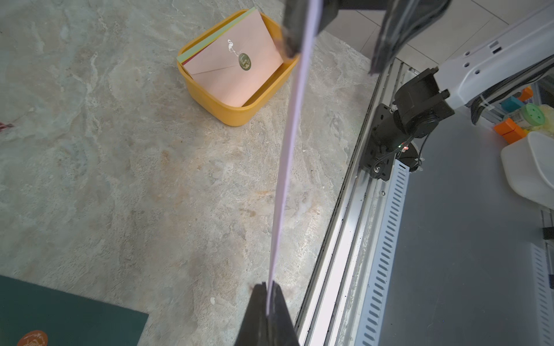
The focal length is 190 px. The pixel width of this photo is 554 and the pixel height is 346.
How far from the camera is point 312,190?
382mm

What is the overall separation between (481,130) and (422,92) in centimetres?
44.7

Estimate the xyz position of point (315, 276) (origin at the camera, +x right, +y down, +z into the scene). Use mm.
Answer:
(76, 154, 329)

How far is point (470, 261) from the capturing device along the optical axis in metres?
0.413

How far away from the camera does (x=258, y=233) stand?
1.080 feet

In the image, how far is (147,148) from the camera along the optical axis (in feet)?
1.082

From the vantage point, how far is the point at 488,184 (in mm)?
509

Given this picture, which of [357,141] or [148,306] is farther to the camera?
[357,141]

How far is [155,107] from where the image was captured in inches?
14.09

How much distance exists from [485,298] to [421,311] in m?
0.165

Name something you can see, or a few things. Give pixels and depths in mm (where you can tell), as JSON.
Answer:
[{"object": "light green envelope", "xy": [211, 37], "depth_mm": 337}, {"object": "lilac envelope", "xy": [287, 167]}, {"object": "storage box", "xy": [231, 115], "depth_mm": 345}, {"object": "bench", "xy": [119, 179], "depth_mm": 303}, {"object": "pink envelope", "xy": [237, 71], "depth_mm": 370}]

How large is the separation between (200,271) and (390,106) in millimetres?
559

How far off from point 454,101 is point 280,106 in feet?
0.977

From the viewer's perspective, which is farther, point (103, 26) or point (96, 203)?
point (103, 26)

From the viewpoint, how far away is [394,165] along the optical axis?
447 millimetres

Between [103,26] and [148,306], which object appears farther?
[103,26]

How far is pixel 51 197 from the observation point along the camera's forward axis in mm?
274

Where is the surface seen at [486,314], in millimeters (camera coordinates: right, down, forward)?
(426, 249, 380)
